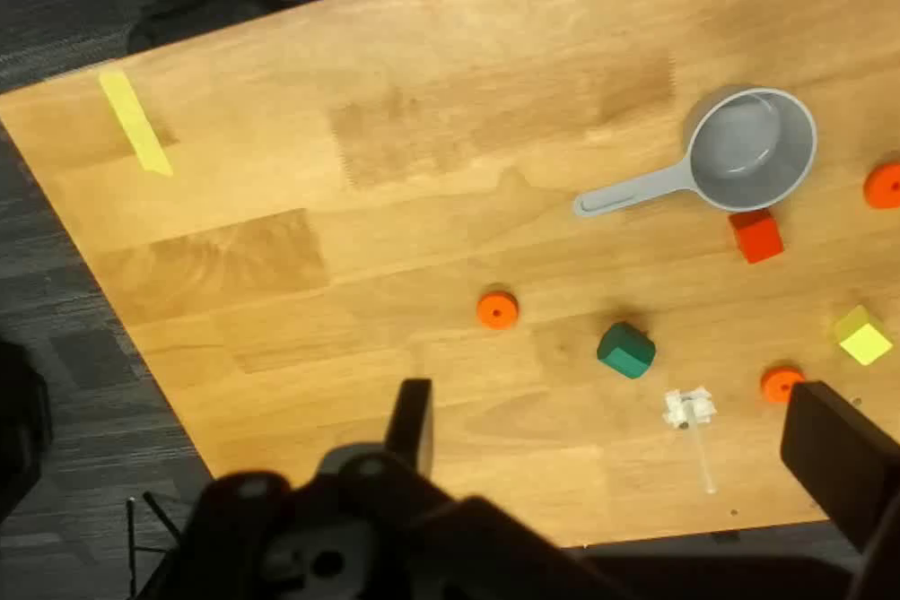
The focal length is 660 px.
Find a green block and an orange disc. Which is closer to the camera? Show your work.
Green block: at (627, 351), depth ≈ 57.0 cm
Orange disc: at (895, 178), depth ≈ 50.4 cm
Compare the depths: 50.4 < 57.0
Answer: orange disc
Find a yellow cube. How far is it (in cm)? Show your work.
Location: (859, 333)
Endpoints: (845, 316), (877, 357)
Apparent span = √((877 - 845)² + (357 - 316)²) = 52 px
Actual span ≈ 4.3 cm
Distance = focal length · actual span / apparent span = 660 · 4.3 / 52 = 54.6 cm
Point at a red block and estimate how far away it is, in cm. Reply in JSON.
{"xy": [755, 227], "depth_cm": 51.0}
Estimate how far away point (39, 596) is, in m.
2.06
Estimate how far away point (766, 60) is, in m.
0.48
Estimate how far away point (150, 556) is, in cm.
185.0
